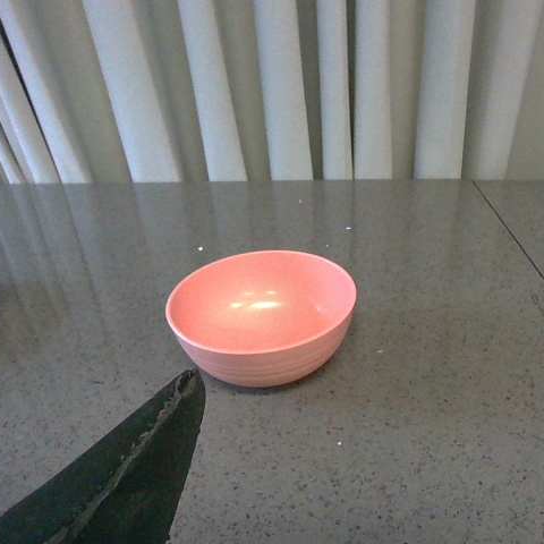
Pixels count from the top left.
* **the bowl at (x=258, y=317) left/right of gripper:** left
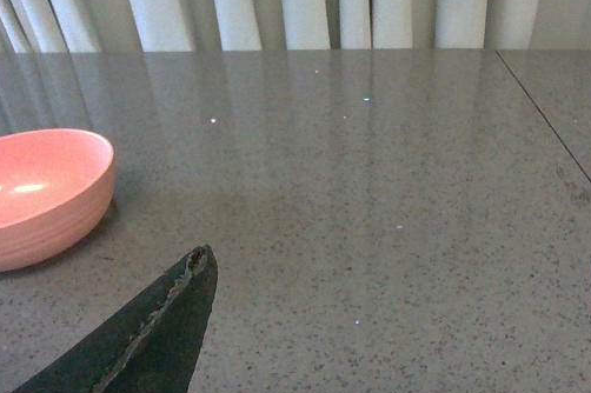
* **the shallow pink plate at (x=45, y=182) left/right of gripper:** left
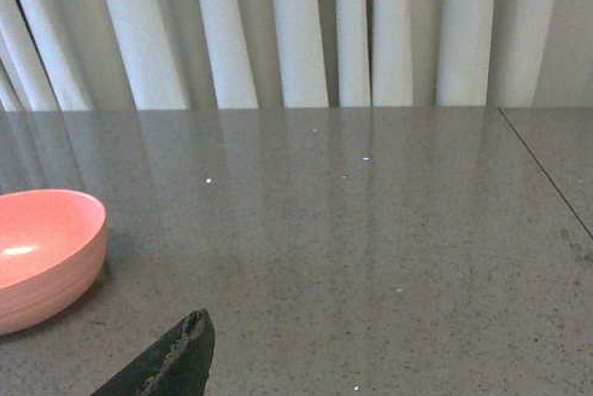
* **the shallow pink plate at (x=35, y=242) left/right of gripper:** left
